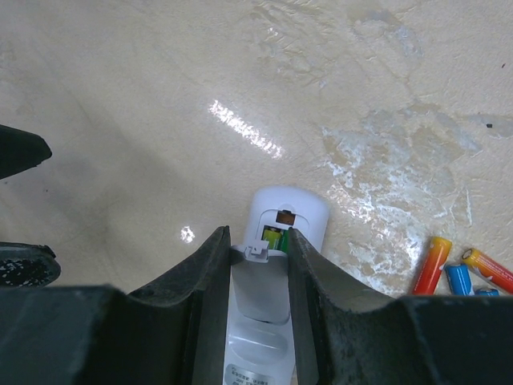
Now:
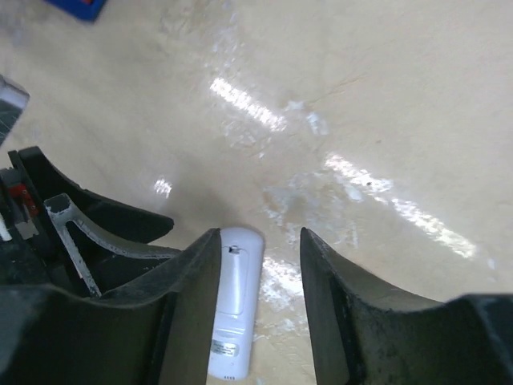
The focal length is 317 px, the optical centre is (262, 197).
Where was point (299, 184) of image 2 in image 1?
[380, 125]
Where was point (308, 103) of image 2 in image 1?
[394, 12]
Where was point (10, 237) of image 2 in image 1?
out of view
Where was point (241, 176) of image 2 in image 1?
[291, 113]
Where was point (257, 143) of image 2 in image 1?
[317, 68]
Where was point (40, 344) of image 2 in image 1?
on the gripper
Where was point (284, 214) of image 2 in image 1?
[356, 170]
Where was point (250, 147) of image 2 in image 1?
[306, 73]
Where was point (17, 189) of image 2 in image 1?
moved
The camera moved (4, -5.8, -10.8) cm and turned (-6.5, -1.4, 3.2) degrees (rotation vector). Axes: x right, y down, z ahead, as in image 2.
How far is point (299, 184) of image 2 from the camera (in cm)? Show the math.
Same point in image 1: (380, 125)
Lens distortion: small
Corrected for the turn = (380, 125) rotated by (6.5, 1.4, -3.2) degrees = (388, 78)
Parallax in y = 78 − 184 = -106 px
Pixels from centre = 78 − 197 = -119 px
Depth = (focal length × move down − pixels from centre × move ahead) / parallax = (317 × (-5.8) − (-119) × (-10.8)) / (-106) = (-1838.6 − 1285.2) / (-106) = -3123.8 / (-106) = 29.5 cm
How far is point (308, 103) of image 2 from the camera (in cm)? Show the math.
Same point in image 1: (394, 12)
Lens distortion: small
Corrected for the turn = (394, 12) rotated by (6.5, 1.4, -3.2) degrees = (402, -51)
Parallax in y = -51 − 103 = -154 px
Pixels from centre = -51 − 197 = -248 px
Depth = (focal length × move down − pixels from centre × move ahead) / parallax = (317 × (-5.8) − (-248) × (-10.8)) / (-154) = (-1838.6 − 2678.4) / (-154) = -4517 / (-154) = 29.3 cm
